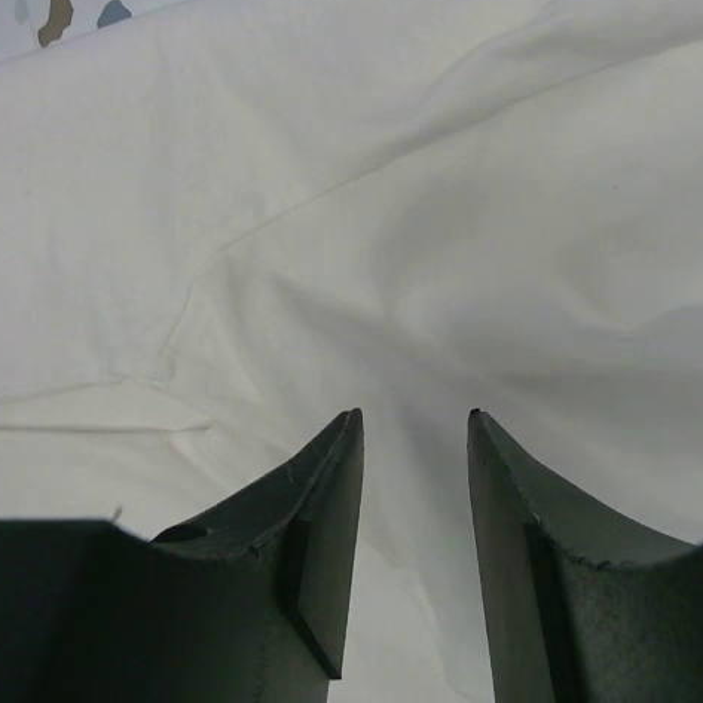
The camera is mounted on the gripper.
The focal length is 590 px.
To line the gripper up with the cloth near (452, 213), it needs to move 1 cm right.
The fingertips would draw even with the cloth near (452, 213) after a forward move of 6 cm.
